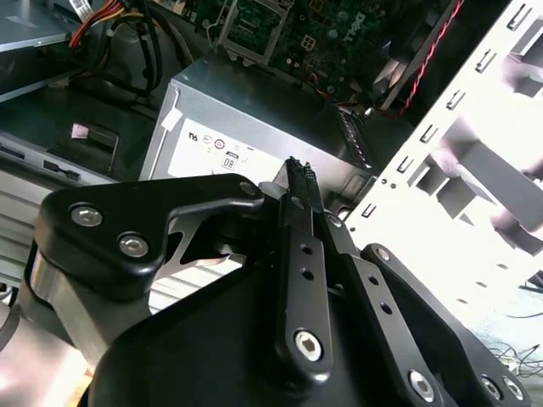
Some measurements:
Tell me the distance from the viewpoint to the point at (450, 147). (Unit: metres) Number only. 0.373
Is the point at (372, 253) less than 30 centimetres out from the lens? Yep
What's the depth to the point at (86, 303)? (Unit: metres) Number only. 0.068
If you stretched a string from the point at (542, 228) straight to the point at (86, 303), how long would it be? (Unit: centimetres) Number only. 31.2
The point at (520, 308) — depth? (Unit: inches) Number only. 67.2
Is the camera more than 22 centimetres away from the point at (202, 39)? Yep
